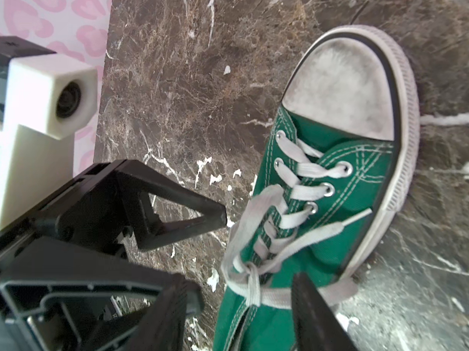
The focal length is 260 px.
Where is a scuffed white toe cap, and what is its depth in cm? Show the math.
Pixel: (339, 93)
Edges: (297, 68), (391, 99)
Size in the image = sqrt((391 - 297)^2 + (99 - 68)^2) = 99 px
Actual size ≈ 5.8 cm
Distance from the camera = focal length * actual size / size in the image = 260 * 5.8 / 99 = 15.2 cm
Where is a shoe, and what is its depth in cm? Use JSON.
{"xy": [334, 177], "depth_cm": 15.2}
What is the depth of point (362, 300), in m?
0.175
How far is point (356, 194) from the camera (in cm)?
14.9
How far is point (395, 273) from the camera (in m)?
0.162
